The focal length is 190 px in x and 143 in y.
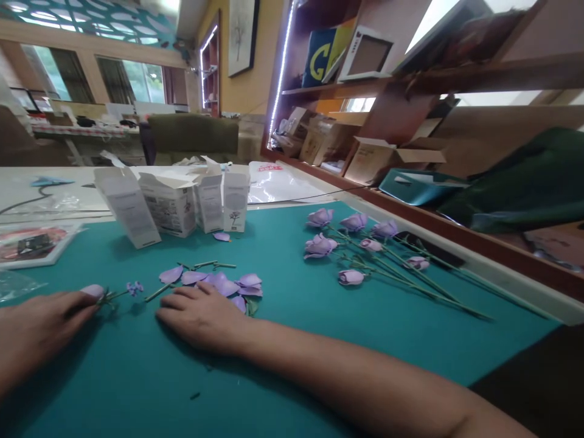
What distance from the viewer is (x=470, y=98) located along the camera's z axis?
2.25 m

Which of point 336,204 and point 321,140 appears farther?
point 321,140

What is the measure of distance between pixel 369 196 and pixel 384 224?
243 millimetres

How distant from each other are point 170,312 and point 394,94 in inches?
37.40

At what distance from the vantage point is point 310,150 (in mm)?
1048

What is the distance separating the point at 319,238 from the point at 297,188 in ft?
1.87

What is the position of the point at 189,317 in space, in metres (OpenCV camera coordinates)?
(-0.133, 0.170, 0.227)

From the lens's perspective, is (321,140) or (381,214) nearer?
(381,214)

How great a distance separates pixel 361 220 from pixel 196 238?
46.6cm

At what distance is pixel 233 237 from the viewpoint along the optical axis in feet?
1.63

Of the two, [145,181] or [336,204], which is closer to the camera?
[145,181]

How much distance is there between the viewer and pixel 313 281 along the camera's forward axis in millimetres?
406

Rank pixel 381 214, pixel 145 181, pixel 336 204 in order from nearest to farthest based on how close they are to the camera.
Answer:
pixel 145 181 → pixel 381 214 → pixel 336 204

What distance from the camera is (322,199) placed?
0.86 metres

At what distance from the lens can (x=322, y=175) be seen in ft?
3.30

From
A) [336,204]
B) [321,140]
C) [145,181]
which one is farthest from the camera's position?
[321,140]

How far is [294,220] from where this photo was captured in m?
0.67

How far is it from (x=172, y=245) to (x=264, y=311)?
11.47 inches

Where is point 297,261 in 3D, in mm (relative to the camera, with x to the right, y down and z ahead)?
(10, 130, 456)

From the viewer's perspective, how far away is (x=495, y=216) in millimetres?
572

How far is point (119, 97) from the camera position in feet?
14.79

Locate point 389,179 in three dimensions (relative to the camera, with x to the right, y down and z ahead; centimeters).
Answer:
(33.5, -18.4, 75.5)

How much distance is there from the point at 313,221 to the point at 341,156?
709 mm
